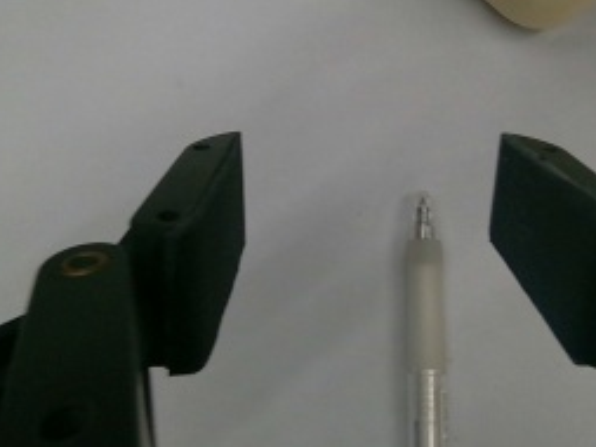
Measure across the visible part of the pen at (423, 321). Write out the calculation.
Real size ≈ 1.3 cm
Edge pixels: (404, 321), (446, 321)
Size in pixels = 446 - 404 = 42 px
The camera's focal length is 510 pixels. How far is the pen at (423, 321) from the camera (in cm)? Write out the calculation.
Depth = focal length * real size / size in pixels = 510 * 1.3 / 42 = 15.8 cm
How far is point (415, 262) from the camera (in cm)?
16.4
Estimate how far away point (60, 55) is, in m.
0.189
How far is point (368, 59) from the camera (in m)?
0.188
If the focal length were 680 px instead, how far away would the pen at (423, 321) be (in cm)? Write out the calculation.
Depth = focal length * real size / size in pixels = 680 * 1.3 / 42 = 21.0 cm
